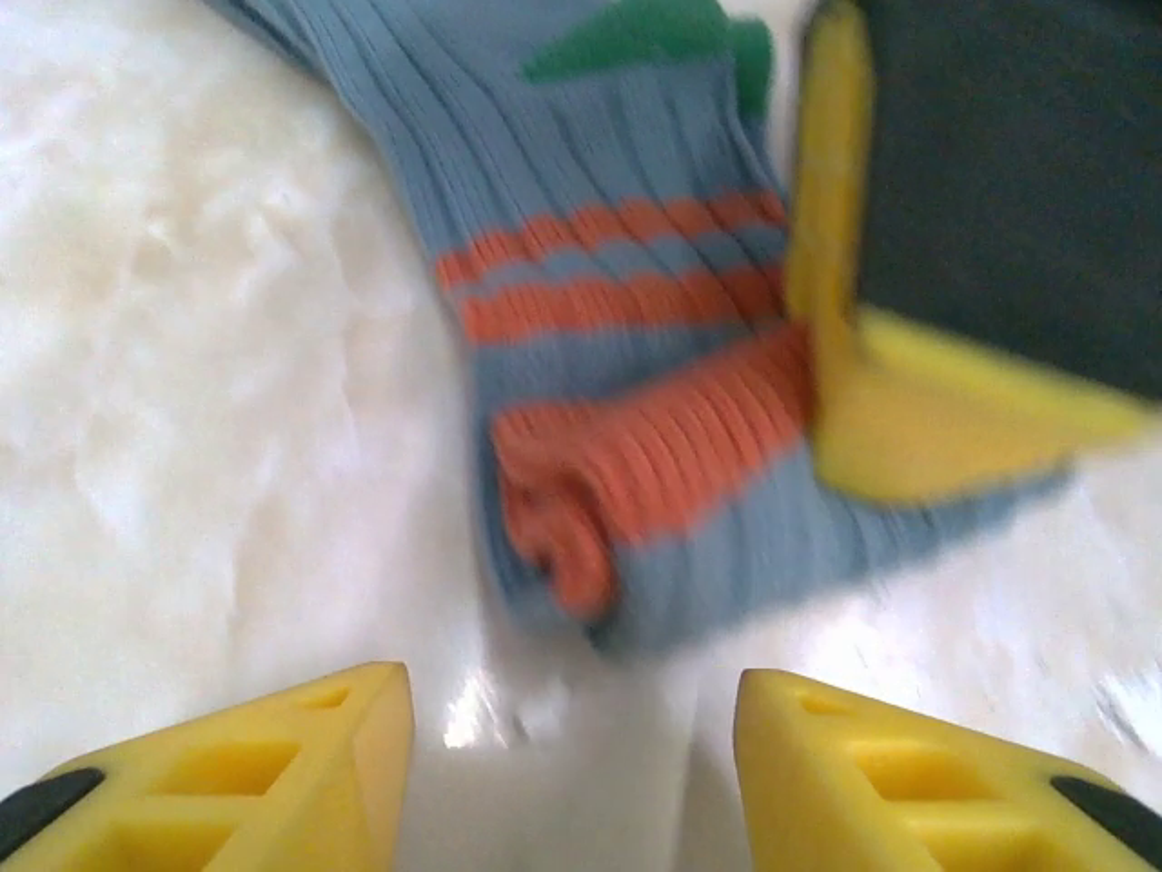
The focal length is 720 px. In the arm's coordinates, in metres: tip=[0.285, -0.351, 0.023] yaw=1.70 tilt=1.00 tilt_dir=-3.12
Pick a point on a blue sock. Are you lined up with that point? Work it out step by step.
Blue sock: pixel (618, 346)
Going straight down, the gripper lands at: (565, 713)
Offset right in the picture ≈ 0.004 m
Offset up in the picture ≈ 0.052 m
Picture right, in the arm's axes = (cos(yaw), sin(yaw)) = (cos(1.70), sin(1.70)) = (-0.129, 0.992)
Picture up, in the arm's axes = (-sin(yaw), cos(yaw)) = (-0.992, -0.129)
Move = offset right × picture right + offset up × picture up = 0.004 × (-0.129, 0.992) + 0.052 × (-0.992, -0.129) = (-0.052, -0.003) m
Target = tip + move = (0.285, -0.351) + (-0.052, -0.003) = (0.233, -0.354) m
Distance to move = √((-0.052)² + (-0.003)²) = 0.052 m
Lined up (within 0.02 m)? 0.052 ≥ 0.02, so no
